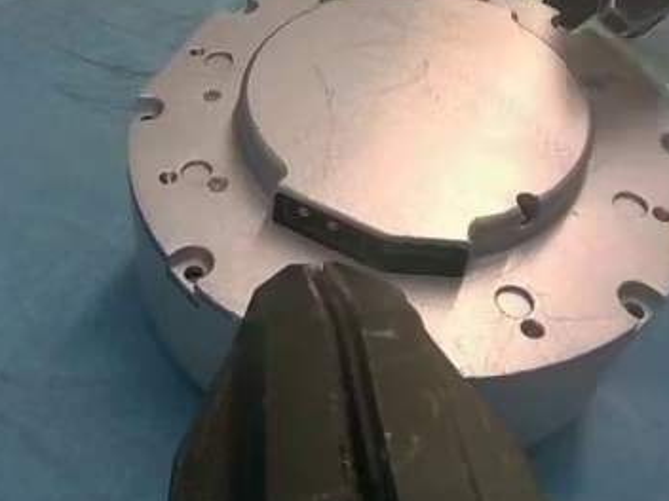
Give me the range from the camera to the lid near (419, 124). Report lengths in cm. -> 12.4 centimeters
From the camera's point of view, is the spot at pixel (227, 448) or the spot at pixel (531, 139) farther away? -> the spot at pixel (531, 139)
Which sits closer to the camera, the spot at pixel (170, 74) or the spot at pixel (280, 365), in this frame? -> the spot at pixel (280, 365)
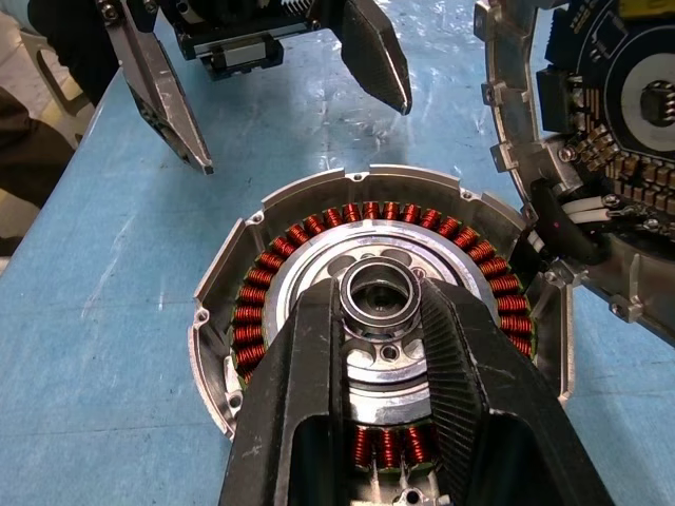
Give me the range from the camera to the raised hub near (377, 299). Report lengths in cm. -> 10.2 centimeters
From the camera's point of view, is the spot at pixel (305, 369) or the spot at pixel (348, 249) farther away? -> the spot at pixel (348, 249)
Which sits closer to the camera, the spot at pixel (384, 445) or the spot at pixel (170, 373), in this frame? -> the spot at pixel (384, 445)
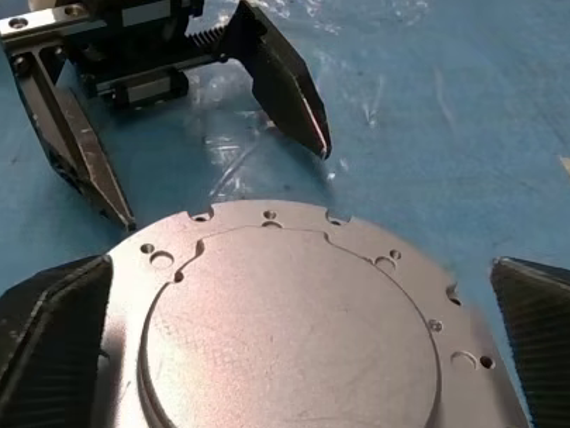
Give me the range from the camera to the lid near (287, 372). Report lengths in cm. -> 8.7 centimeters
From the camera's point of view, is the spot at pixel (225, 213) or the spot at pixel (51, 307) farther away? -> the spot at pixel (225, 213)
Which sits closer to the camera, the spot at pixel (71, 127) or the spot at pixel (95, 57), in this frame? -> the spot at pixel (71, 127)
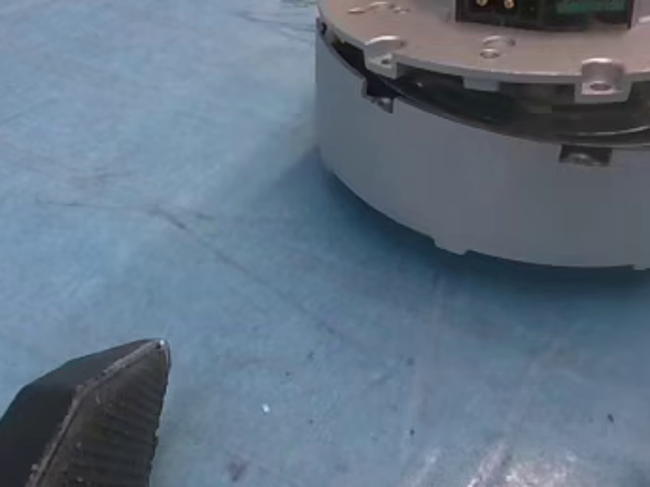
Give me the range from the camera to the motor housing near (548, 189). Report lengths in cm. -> 11.8 centimeters
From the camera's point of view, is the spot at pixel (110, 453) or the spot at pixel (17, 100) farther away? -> the spot at pixel (17, 100)
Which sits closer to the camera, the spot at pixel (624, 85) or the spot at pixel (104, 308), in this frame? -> the spot at pixel (624, 85)
